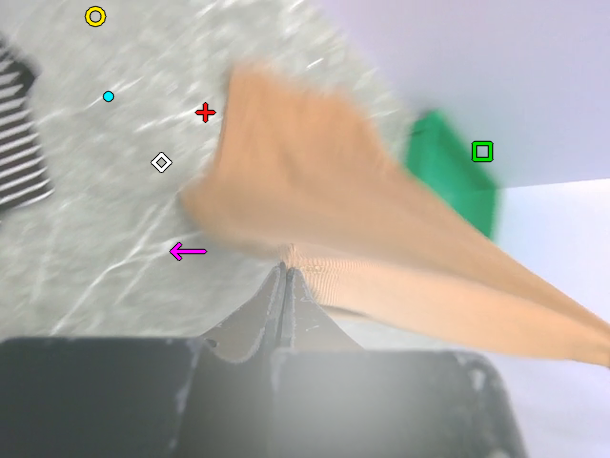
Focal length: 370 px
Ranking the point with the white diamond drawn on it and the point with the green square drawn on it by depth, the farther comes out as the point with the green square drawn on it.
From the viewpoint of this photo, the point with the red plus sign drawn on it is 0.46 m away.
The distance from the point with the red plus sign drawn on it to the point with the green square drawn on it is 0.65 m.
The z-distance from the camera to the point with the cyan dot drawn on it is 0.39 m.
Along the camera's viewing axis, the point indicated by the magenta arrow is 0.43 m out.
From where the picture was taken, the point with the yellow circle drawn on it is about 0.38 m away.
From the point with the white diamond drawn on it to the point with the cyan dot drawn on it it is 0.08 m.
